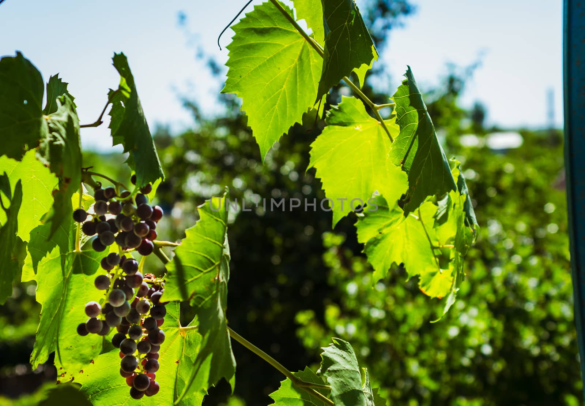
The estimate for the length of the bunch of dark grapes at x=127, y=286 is 16.7 cm.
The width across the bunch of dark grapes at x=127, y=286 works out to 6.3 cm.
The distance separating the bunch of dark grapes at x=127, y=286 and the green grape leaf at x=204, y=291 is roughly 7.1 cm.
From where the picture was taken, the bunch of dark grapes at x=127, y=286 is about 60.4 cm away.
